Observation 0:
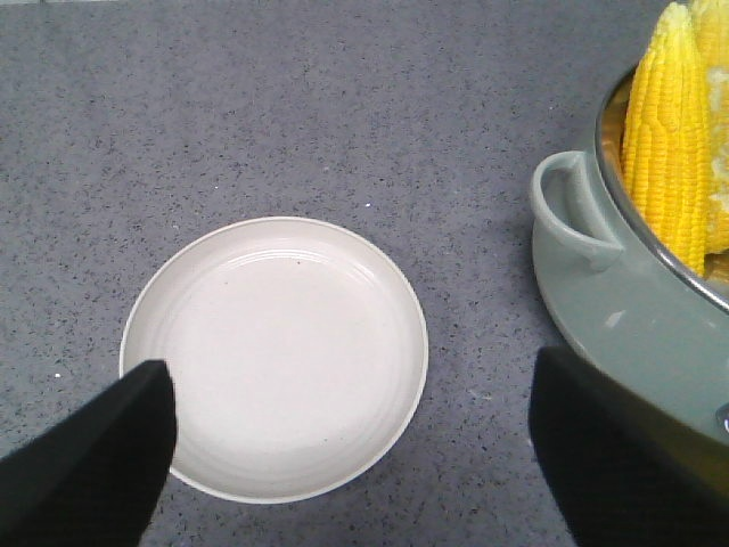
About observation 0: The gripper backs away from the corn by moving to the left.
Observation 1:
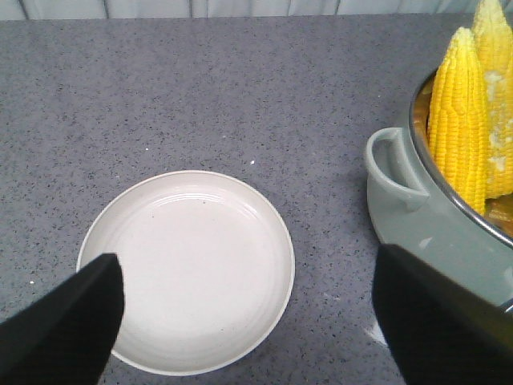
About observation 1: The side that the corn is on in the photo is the right.
